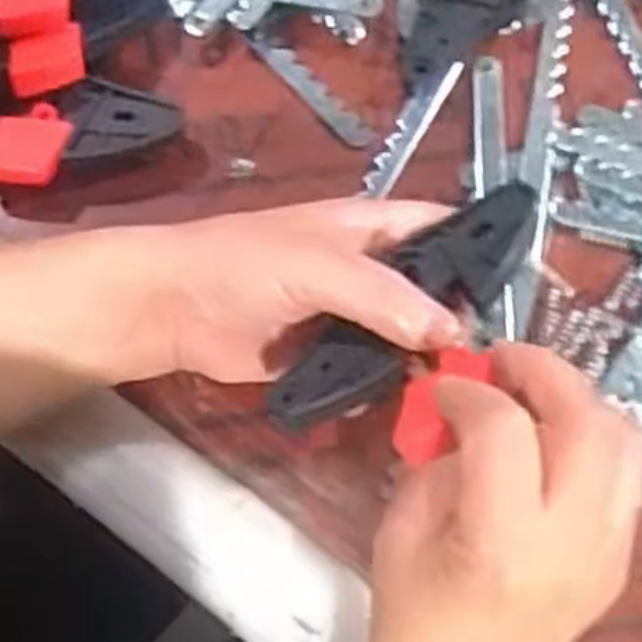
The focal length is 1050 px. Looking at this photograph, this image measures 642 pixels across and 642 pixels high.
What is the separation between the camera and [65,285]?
1.251 ft

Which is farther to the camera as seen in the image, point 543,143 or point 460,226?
point 543,143

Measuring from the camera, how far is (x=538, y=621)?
31.5cm

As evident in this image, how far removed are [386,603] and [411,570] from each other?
0.058 ft

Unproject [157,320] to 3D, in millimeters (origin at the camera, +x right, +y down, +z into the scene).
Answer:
(-60, 0, 384)

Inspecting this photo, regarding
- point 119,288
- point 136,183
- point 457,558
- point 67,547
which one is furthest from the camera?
point 67,547

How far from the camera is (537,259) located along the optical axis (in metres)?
0.46

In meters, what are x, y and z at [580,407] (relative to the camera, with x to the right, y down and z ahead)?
(0.077, 0.026, 0.315)

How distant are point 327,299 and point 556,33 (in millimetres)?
214

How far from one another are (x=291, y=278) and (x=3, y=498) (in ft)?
0.93

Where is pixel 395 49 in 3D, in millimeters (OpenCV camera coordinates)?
(34, -126, 493)

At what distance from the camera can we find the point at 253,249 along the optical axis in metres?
0.37

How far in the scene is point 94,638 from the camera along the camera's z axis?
560 mm

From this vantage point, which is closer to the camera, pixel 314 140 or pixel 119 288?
pixel 119 288

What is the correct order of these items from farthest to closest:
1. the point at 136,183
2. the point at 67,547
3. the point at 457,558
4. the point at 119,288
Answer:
the point at 67,547
the point at 136,183
the point at 119,288
the point at 457,558

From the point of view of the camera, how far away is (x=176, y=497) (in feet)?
1.37

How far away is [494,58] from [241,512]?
23.9 centimetres

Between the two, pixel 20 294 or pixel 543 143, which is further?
pixel 543 143

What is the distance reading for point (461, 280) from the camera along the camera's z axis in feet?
1.25

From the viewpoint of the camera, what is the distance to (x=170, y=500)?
418 mm

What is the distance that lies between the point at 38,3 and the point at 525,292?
0.794 ft

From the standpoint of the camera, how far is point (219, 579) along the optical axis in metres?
0.41

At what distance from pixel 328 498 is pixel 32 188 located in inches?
7.32
